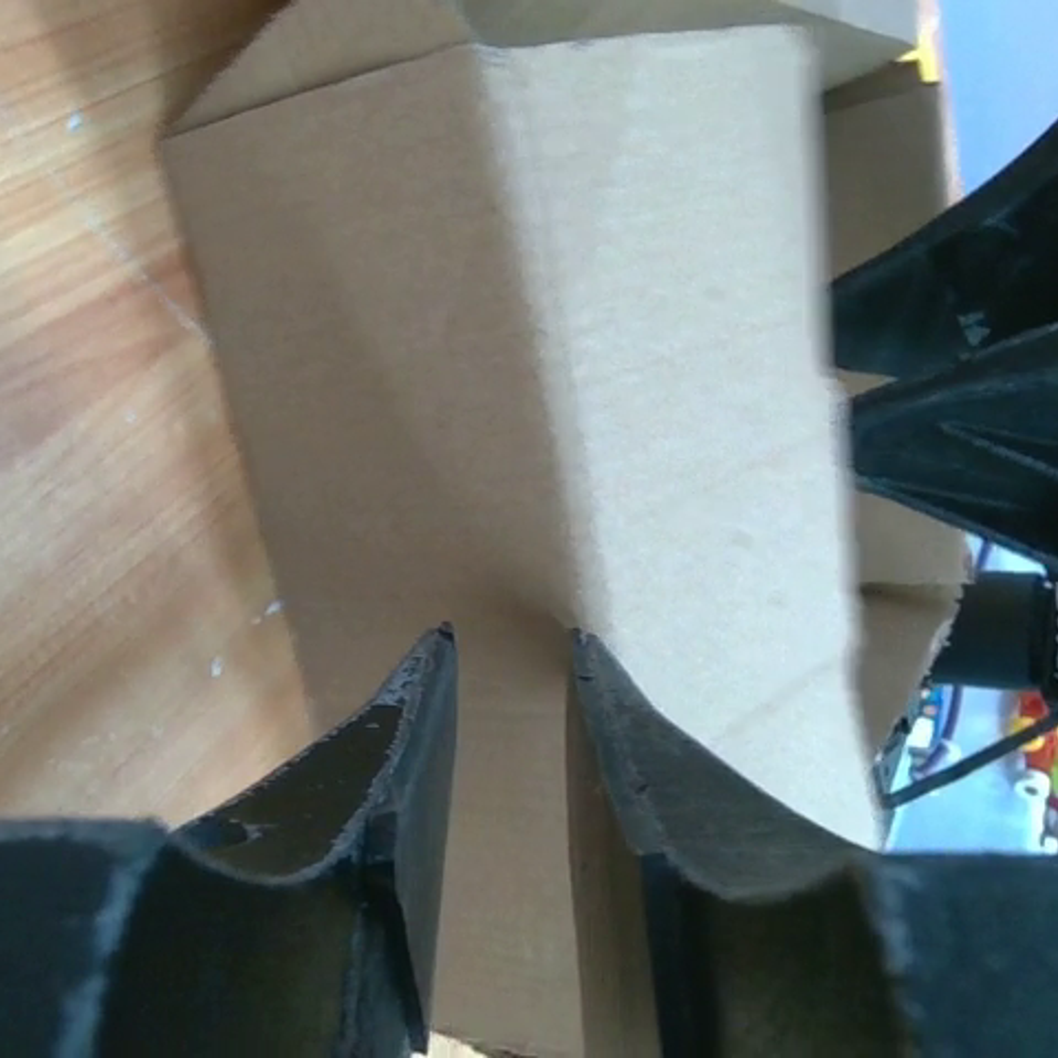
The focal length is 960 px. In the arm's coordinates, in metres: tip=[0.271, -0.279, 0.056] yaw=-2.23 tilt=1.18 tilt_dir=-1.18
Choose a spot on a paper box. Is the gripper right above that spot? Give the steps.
Paper box: at (505, 210)
Where the gripper would land: (356, 637)
Error right in the picture ~ -0.019 m, ignoring height (the point only appears right of the landing spot because of the viewpoint)
Error up in the picture ~ 0.061 m
Picture right, in the arm's axes = (cos(yaw), sin(yaw)) = (cos(-2.23), sin(-2.23)) = (-0.612, -0.790)
Picture up, in the arm's axes = (-sin(yaw), cos(yaw)) = (0.790, -0.612)
Move = error right * picture right + error up * picture up = -0.019 * (-0.612, -0.790) + 0.061 * (0.790, -0.612) = (0.060, -0.022) m
Goal = tip + move = (0.271, -0.279) + (0.060, -0.022) = (0.331, -0.301) m
Distance to move = sqrt(0.060**2 + (-0.022)**2) = 0.064 m
Lined up (within 0.02 m)? 0.064 >= 0.02, so no
